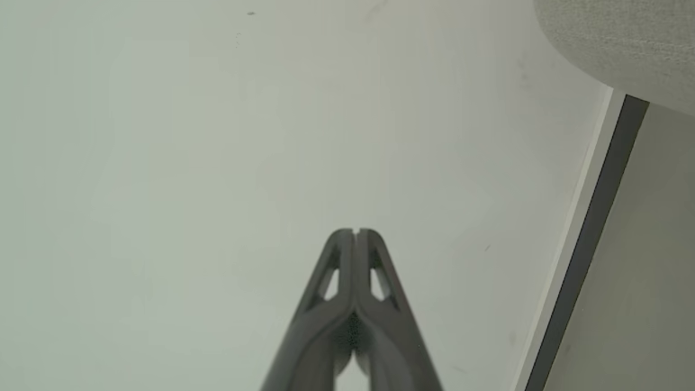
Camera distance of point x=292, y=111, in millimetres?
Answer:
~639 mm
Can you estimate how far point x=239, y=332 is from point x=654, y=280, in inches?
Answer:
~26.9 in
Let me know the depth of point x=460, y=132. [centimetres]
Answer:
~66.0 cm
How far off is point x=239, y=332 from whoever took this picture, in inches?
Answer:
~31.2 in
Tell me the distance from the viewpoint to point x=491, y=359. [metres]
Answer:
~0.844 m
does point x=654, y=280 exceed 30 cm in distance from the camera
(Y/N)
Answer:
Y
